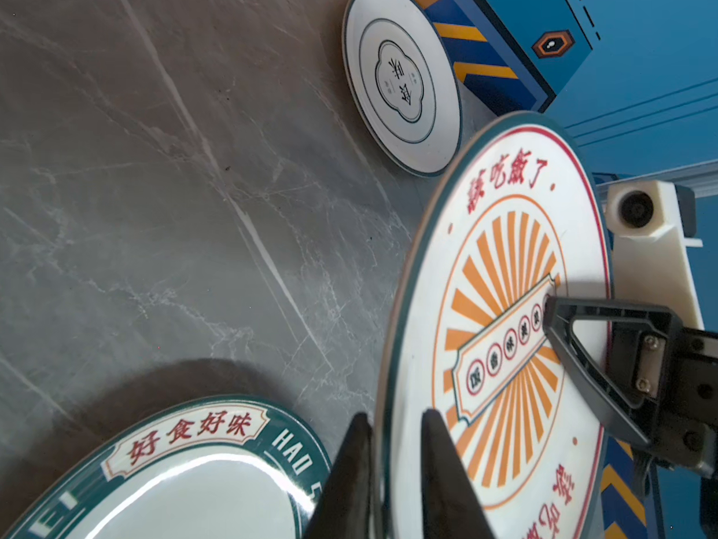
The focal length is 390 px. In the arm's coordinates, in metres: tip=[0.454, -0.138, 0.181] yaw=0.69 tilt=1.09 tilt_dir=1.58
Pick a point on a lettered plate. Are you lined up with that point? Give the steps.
Lettered plate: pixel (201, 489)
Spot straight below the gripper: (151, 384)
Gap right in the picture ≈ 0.029 m
Gap up in the picture ≈ -0.050 m
Picture right, in the arm's axes = (cos(yaw), sin(yaw)) = (cos(0.69), sin(0.69)) = (0.771, 0.637)
Picture up, in the arm's axes = (-sin(yaw), cos(yaw)) = (-0.637, 0.771)
Move = gap right × picture right + gap up × picture up = 0.029 × (0.771, 0.637) + (-0.050) × (-0.637, 0.771) = (0.054, -0.020) m
Target = tip + move = (0.454, -0.138) + (0.054, -0.020) = (0.508, -0.158) m
Distance to move = √(0.054² + (-0.020)²) = 0.058 m
Lined up (within 0.02 m)? 0.058 ≥ 0.02, so no
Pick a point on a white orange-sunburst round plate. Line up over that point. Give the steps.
White orange-sunburst round plate: pixel (510, 238)
Spot straight below the gripper: (151, 384)
Gap right in the picture ≈ 0.064 m
Gap up in the picture ≈ 0.056 m
Picture right, in the arm's axes = (cos(yaw), sin(yaw)) = (cos(0.69), sin(0.69)) = (0.771, 0.637)
Picture up, in the arm's axes = (-sin(yaw), cos(yaw)) = (-0.637, 0.771)
Move = gap right × picture right + gap up × picture up = 0.064 × (0.771, 0.637) + 0.056 × (-0.637, 0.771) = (0.014, 0.084) m
Target = tip + move = (0.454, -0.138) + (0.014, 0.084) = (0.468, -0.054) m
Distance to move = √(0.014² + 0.084²) = 0.085 m
Lined up already (within 0.02 m)? 0.085 ≥ 0.02, so no
